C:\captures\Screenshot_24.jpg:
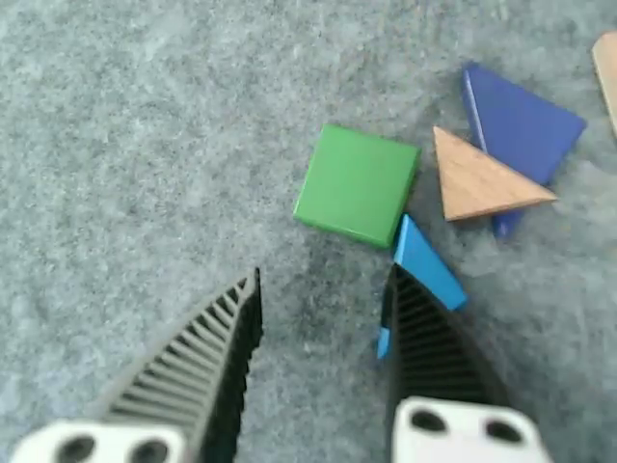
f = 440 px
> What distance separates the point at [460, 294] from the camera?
I'd say 127 mm.
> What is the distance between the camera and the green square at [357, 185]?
That's 136 mm.
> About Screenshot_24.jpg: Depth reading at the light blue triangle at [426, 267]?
About 128 mm from the camera.
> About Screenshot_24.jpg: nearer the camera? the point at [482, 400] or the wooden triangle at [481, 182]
The point at [482, 400] is nearer the lens.
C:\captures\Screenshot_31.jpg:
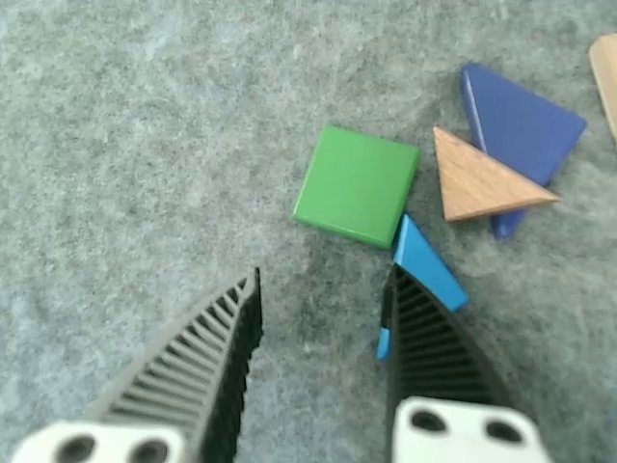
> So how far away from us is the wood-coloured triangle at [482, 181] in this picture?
126 mm.
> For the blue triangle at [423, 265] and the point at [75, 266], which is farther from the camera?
The point at [75, 266] is more distant.
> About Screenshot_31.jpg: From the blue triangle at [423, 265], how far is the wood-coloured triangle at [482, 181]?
29 mm or so.
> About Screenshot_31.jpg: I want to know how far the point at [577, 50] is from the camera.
I'd estimate 149 mm.
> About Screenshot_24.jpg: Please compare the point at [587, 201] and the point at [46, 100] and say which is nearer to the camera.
The point at [587, 201].
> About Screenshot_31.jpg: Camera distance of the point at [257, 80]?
Roughly 155 mm from the viewpoint.
